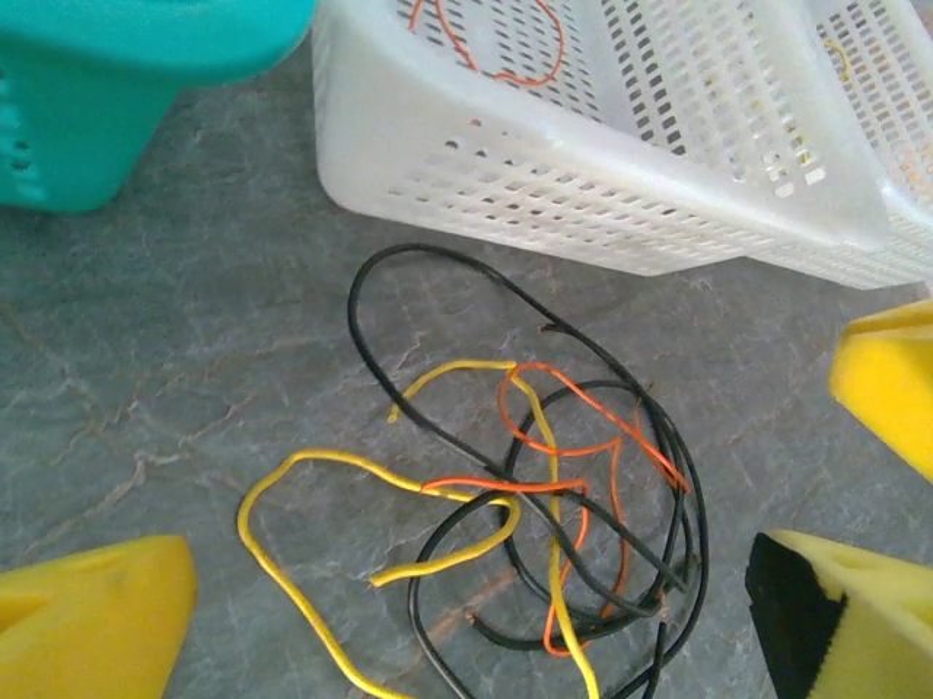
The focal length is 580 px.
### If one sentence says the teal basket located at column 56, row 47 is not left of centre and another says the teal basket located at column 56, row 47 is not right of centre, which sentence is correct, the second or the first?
the second

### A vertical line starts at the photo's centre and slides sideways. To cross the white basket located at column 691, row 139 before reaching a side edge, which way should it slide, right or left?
right

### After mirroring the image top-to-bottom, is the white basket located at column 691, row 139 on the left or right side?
right

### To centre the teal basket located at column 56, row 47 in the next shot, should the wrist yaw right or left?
left

